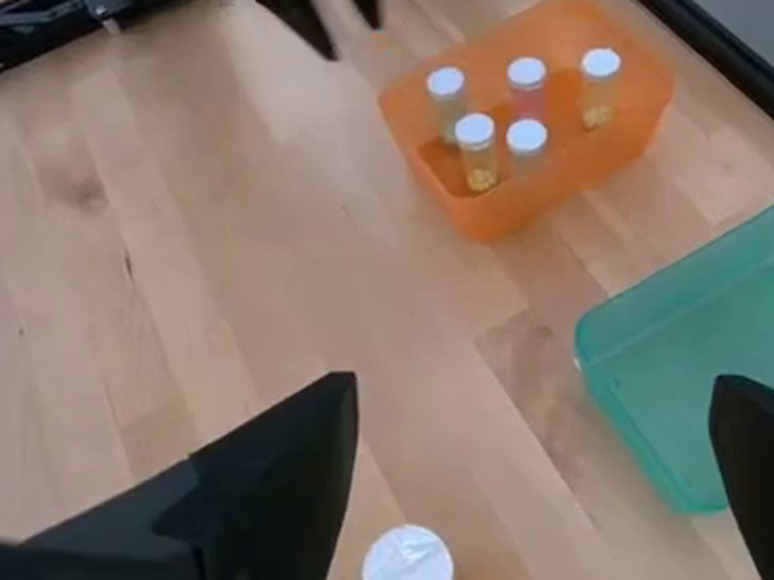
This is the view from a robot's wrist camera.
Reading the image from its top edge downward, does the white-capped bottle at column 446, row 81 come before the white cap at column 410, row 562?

Yes.

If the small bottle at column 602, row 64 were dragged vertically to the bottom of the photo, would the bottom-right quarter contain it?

Yes.

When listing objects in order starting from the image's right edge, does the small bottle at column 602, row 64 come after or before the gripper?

Before.

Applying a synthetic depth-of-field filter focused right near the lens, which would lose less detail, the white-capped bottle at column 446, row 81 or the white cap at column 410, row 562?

The white cap.

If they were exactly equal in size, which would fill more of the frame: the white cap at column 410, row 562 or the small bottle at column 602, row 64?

The white cap.

